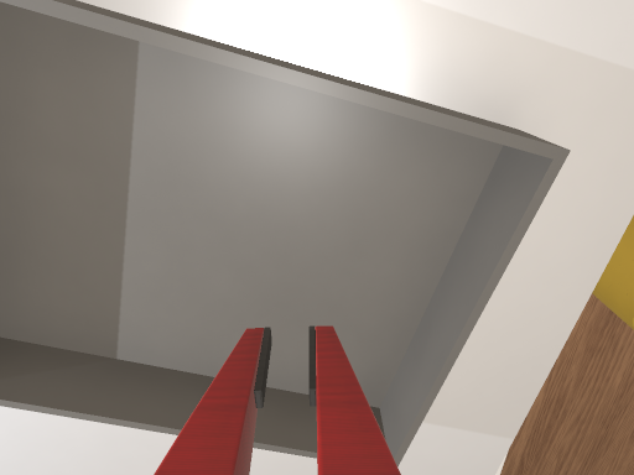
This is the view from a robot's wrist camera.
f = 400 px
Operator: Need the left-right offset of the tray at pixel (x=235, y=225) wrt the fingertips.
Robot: Roughly 3.7 centimeters to the left.
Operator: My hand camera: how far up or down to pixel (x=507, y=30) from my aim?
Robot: Offset is 9.7 centimeters up.
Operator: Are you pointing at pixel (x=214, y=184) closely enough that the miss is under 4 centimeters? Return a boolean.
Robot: false
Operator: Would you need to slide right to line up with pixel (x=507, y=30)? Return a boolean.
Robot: true
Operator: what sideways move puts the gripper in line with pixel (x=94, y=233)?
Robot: 12.1 centimeters to the left or so.
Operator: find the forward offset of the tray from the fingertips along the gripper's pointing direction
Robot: 10.7 centimeters forward.
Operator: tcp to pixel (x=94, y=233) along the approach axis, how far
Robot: Estimated 10.7 centimeters.
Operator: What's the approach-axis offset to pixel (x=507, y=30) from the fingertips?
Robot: 10.9 centimeters or so.
